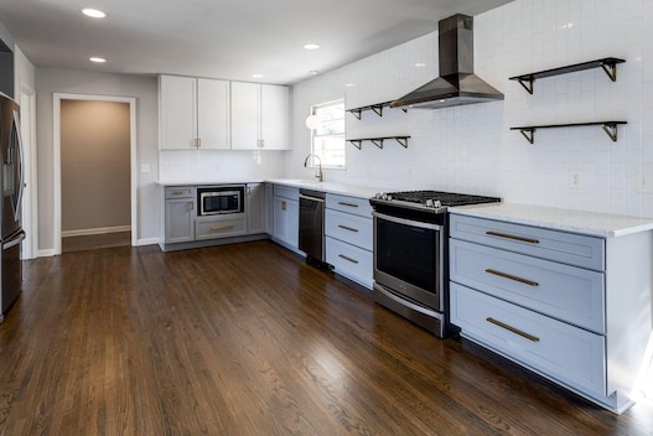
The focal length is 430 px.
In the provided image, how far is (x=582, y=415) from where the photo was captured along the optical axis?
209 centimetres

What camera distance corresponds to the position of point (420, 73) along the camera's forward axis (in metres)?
3.92

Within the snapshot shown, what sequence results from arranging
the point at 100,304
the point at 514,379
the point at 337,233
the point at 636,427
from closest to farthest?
the point at 636,427 → the point at 514,379 → the point at 100,304 → the point at 337,233

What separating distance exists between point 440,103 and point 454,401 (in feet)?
7.21

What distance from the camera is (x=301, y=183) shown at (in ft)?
16.9

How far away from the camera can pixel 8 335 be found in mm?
2889

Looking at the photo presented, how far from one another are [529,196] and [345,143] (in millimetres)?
2601

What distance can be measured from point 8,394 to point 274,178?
4705 mm

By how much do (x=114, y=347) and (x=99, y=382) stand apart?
45cm

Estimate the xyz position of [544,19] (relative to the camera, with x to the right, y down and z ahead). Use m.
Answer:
(1.44, -1.32, 2.86)

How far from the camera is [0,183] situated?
301 cm

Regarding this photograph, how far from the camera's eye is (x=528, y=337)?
239 cm

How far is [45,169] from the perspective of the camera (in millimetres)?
5180

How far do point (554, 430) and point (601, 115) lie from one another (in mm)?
1771

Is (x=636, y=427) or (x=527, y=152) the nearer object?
(x=636, y=427)

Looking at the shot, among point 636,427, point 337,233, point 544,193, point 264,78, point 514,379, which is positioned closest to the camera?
point 636,427

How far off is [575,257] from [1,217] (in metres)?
3.71

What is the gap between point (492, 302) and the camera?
2600 millimetres

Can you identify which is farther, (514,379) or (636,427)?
(514,379)

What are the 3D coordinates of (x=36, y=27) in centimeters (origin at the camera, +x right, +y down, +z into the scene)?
(-245, -161, 348)

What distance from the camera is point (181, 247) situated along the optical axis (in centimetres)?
561

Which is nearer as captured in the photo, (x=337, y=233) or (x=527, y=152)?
(x=527, y=152)

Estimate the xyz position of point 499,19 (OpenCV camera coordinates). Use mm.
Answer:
(1278, -1472, 3174)
